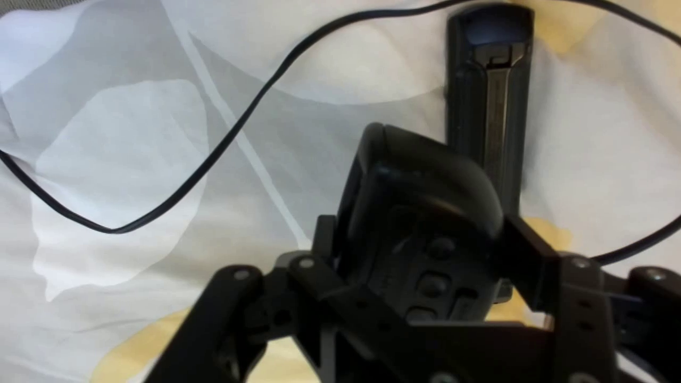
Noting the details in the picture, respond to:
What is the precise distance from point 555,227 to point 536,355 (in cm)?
22.3

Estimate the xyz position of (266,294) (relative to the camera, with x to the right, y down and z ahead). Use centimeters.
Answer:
(-2.2, 2.9, 11.3)

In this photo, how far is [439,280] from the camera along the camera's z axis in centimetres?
13.6

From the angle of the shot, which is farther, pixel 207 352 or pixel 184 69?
pixel 184 69

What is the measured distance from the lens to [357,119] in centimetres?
23.8

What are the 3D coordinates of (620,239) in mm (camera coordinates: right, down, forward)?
(201, 34, 284)

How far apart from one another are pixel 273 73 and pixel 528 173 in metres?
0.179

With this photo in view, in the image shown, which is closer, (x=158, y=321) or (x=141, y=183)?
(x=141, y=183)

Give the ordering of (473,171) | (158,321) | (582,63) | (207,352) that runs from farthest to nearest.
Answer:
(158,321), (582,63), (473,171), (207,352)

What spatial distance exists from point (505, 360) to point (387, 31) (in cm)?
19.2

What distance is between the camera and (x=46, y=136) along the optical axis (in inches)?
8.84

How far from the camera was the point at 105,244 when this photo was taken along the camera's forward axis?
24.3 cm

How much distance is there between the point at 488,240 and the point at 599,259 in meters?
0.213

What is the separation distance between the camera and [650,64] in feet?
0.801

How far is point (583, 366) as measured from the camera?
0.072 metres

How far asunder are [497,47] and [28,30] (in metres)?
0.265

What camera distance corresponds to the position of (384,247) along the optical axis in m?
0.132

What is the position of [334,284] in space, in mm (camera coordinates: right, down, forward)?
(-2, 25, 105)

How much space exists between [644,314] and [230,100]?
0.680ft

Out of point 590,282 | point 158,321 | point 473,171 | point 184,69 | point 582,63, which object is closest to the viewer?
point 590,282

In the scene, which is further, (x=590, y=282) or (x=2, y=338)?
(x=2, y=338)

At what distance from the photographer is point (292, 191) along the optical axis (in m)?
0.243

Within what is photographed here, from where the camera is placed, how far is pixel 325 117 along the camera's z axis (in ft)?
0.769
